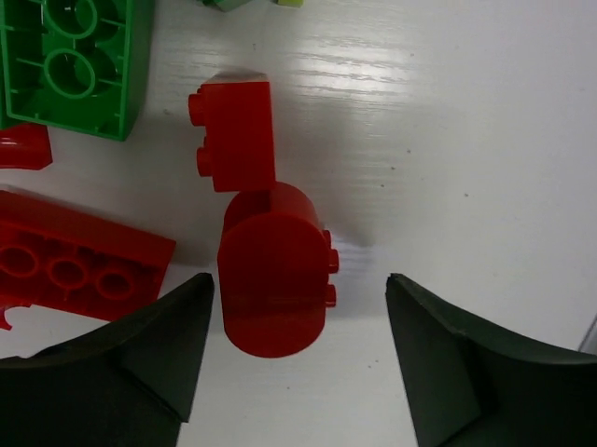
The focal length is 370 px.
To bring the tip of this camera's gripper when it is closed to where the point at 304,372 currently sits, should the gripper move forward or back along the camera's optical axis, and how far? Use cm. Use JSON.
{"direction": "forward", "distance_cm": 4.4}

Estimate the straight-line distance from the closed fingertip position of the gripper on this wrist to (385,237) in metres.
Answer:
0.04

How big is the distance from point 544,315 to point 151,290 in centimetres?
19.8

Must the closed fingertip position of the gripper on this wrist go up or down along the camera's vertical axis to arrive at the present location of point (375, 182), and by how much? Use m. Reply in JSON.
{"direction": "up", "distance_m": 0.040}

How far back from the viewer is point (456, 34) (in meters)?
0.13

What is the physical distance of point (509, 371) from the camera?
6.3 centimetres

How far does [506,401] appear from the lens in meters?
0.06

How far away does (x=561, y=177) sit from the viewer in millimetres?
159

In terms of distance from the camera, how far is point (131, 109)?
0.11 metres

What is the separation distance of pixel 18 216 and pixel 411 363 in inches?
5.50

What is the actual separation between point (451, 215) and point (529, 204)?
0.120 feet

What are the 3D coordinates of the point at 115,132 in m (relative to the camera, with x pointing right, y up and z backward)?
(-0.057, 0.029, -0.109)

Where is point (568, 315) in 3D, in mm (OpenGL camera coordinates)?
(144, -48, -199)

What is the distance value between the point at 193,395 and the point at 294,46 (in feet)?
0.41

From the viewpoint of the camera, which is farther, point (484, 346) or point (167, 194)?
point (167, 194)

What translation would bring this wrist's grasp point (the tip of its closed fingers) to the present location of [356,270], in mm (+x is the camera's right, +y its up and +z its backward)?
(26, 2, -19)

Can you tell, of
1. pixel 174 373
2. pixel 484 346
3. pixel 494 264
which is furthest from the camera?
pixel 494 264

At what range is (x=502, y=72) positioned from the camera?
0.447 feet

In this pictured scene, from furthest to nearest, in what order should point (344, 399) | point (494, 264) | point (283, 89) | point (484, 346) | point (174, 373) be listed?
point (344, 399) > point (494, 264) > point (283, 89) > point (174, 373) > point (484, 346)

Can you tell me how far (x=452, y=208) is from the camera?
16.0cm

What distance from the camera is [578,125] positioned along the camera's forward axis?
0.15 m

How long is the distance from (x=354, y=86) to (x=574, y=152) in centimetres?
10.2

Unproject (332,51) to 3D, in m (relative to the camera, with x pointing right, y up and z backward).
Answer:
(0.009, 0.061, -0.126)

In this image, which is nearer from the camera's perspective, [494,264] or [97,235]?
[97,235]

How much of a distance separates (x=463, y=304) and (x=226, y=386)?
12.9 centimetres

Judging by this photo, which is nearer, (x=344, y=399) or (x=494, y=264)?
(x=494, y=264)

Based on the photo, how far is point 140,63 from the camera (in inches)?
4.36
